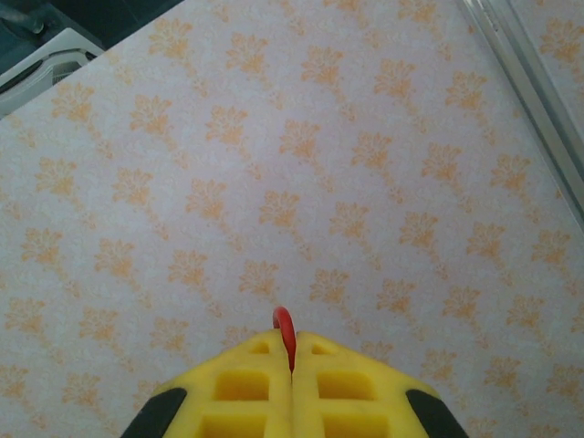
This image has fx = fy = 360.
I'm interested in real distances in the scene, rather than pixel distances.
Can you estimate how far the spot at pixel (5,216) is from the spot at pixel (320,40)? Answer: 45.8 cm
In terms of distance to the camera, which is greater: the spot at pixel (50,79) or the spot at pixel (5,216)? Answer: The spot at pixel (50,79)
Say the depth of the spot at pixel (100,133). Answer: 44.5 cm
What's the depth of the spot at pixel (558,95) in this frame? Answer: 42.4 cm
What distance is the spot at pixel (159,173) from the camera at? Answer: 45.5 cm
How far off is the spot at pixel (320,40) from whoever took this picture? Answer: 44.6 cm
